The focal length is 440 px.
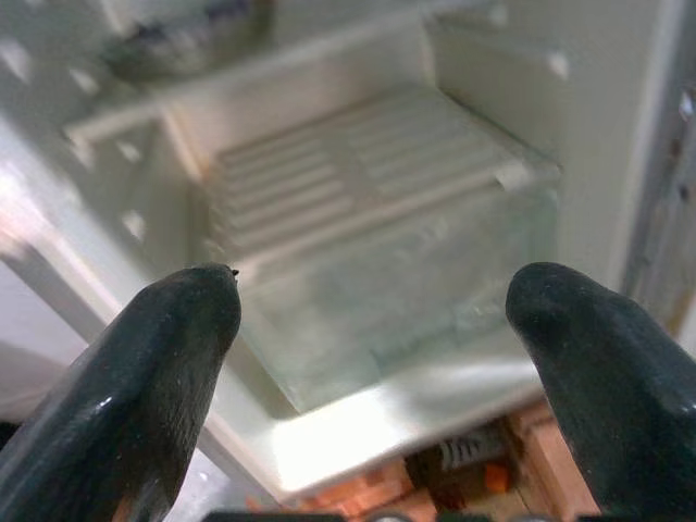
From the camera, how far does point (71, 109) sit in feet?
1.024

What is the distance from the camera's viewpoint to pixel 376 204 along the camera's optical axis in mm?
422

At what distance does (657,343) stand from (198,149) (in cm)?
58.5

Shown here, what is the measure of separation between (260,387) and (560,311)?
433 mm

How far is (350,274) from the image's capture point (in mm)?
421

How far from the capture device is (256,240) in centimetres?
43.0

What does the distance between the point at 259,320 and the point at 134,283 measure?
132mm

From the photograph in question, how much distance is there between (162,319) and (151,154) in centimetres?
42.6

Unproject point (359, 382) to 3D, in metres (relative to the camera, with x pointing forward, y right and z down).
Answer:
(0.531, 0.011, 0.145)

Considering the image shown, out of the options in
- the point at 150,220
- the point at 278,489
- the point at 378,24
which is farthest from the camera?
the point at 278,489

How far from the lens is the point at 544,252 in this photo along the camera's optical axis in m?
0.481

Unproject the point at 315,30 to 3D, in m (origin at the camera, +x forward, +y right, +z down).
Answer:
(0.319, -0.025, -0.164)

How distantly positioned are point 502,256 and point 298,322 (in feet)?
0.727

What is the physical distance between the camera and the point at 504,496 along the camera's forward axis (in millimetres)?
633

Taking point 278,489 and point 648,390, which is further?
point 278,489

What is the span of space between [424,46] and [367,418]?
0.475 meters

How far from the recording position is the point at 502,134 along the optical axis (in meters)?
0.463

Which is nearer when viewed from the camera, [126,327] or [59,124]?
[126,327]

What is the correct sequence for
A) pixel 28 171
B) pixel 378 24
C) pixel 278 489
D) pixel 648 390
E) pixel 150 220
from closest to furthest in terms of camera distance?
pixel 648 390 → pixel 28 171 → pixel 378 24 → pixel 150 220 → pixel 278 489

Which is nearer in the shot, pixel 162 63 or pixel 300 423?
pixel 162 63

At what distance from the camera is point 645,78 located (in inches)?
11.81

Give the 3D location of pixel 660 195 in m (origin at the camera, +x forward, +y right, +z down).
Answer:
(0.330, 0.231, -0.048)

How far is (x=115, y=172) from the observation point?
0.348 metres
